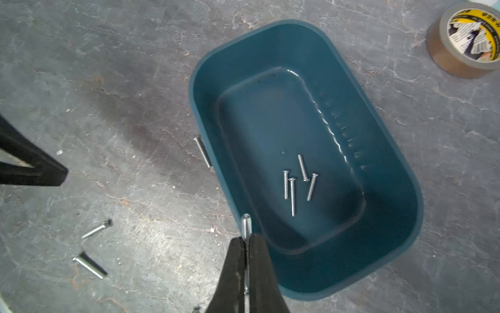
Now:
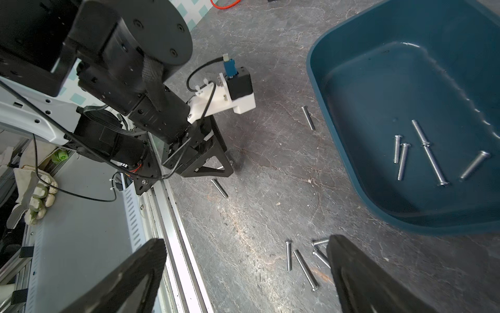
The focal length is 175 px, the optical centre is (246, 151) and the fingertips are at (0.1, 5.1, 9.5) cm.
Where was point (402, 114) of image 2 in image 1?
[289, 146]
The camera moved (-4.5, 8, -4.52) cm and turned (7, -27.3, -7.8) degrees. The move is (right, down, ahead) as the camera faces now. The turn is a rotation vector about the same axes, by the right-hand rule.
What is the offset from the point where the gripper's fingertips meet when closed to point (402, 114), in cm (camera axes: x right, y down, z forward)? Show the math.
Same point in image 1: (289, 146)
Lens distortion: small
Without the rotation = (289, 146) rotated by (-7, 27.3, 7.8) degrees = (398, 184)
Shift in y = 184 - 114 = 70 px
Pixels from centre = 184 - 151 = 33 px
Depth = (focal length * move down - pixels from centre * move ahead) / shift = (175 * 8 - 33 * (-4.52)) / 70 = (1400 - (-149.16)) / 70 = 1549.16 / 70 = 22.1 cm
Right of the camera ≈ 19.8 cm
Down from the camera ≈ -4.3 cm
Offset = (right, down, depth) - fingertips = (19.8, -4.3, 22.1) - (0.1, 5.1, 9.5) = (19.7, -9.4, 12.6) cm
Would the fingertips close on that exact spot? no
